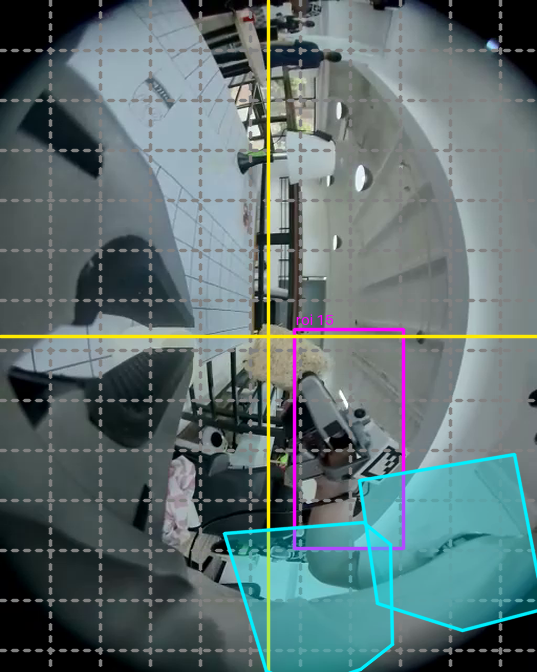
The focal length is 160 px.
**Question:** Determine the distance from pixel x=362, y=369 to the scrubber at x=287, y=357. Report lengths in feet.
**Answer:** 19.1 feet

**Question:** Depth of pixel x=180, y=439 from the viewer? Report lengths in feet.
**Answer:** 3.8 feet

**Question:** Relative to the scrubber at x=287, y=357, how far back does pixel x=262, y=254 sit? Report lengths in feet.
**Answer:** 2.3 feet

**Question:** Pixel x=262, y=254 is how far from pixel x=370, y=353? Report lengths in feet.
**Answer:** 17.1 feet

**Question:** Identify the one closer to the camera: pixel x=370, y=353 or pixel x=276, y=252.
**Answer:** pixel x=370, y=353

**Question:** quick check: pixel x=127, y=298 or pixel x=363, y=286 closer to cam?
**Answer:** pixel x=127, y=298

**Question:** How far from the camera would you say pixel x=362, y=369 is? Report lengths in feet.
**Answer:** 16.2 feet

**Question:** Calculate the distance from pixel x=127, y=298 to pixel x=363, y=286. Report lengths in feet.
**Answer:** 21.5 feet

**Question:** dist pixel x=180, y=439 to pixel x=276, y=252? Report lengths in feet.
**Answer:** 20.4 feet

